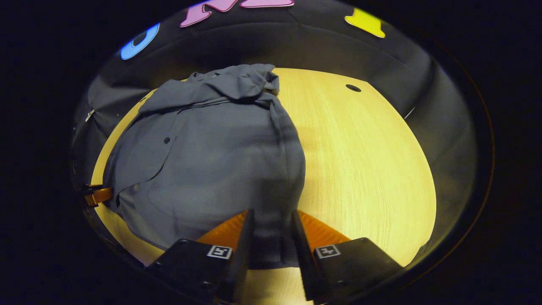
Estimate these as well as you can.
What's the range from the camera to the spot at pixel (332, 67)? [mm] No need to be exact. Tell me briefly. It's roughly 362 mm from the lens.
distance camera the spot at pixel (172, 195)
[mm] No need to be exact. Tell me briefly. 143 mm, roughly.
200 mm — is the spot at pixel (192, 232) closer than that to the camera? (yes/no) Yes.
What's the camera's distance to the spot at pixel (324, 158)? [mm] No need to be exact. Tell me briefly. Around 179 mm.
